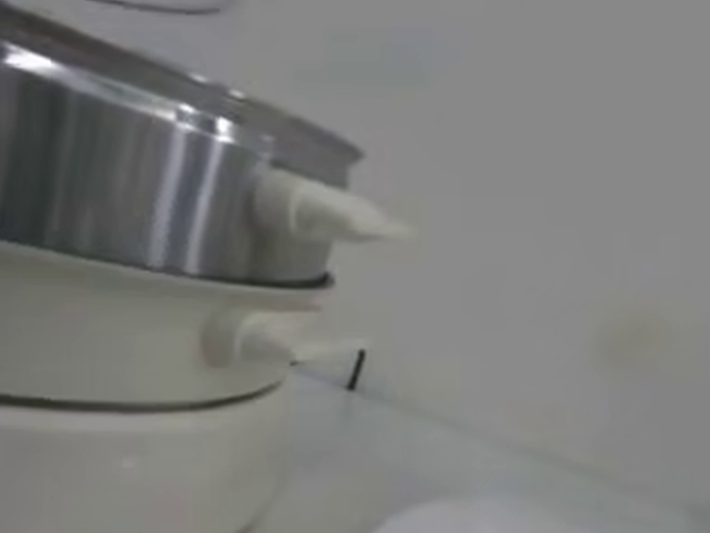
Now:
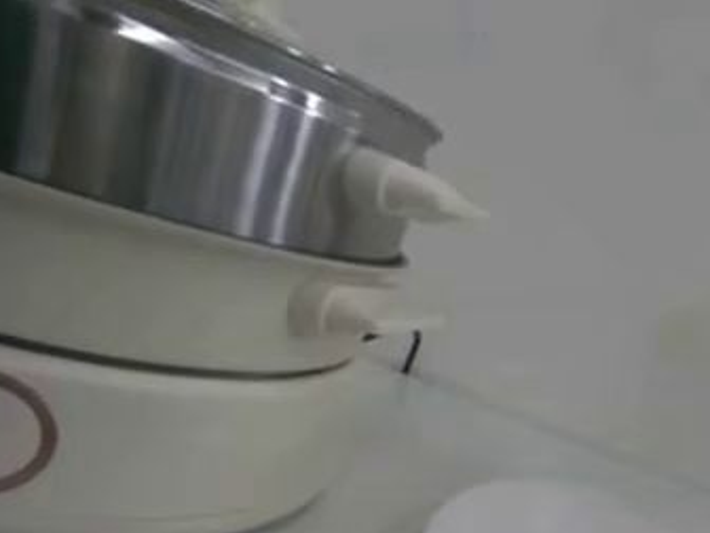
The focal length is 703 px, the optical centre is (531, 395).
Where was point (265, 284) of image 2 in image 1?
[178, 315]
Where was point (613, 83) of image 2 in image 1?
[550, 96]
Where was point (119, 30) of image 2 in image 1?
[6, 60]
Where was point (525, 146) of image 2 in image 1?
[463, 160]
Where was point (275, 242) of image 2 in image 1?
[189, 270]
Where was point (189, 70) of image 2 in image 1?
[85, 100]
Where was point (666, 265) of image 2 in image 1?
[608, 276]
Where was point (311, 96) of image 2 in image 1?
[221, 121]
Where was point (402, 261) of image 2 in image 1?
[328, 281]
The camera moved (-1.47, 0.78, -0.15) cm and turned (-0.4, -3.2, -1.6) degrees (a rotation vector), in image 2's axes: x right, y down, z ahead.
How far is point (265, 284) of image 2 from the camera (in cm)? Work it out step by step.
Match in image 1: (178, 315)
Lens distortion: small
Without the rotation = (178, 315) rotated by (0.4, 3.2, 1.6) degrees = (228, 303)
Disparity in x = 228 - 265 = -37 px
Pixels from centre = 228 - 531 = -303 px
Depth = (focal length * move right - pixels from centre * move ahead) / disparity = (703 * (-1.47) - (-303) * (-0.15)) / (-37) = (-1033.41 - 45.45) / (-37) = -1078.86 / (-37) = 29.2 cm
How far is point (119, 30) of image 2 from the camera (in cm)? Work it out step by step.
Match in image 1: (6, 60)
Lens distortion: small
Without the rotation = (6, 60) rotated by (0.4, 3.2, 1.6) degrees = (72, 53)
Disparity in x = 72 - 119 = -47 px
Pixels from centre = 72 - 531 = -459 px
Depth = (focal length * move right - pixels from centre * move ahead) / disparity = (703 * (-1.47) - (-459) * (-0.15)) / (-47) = (-1033.41 - 68.85) / (-47) = -1102.26 / (-47) = 23.5 cm
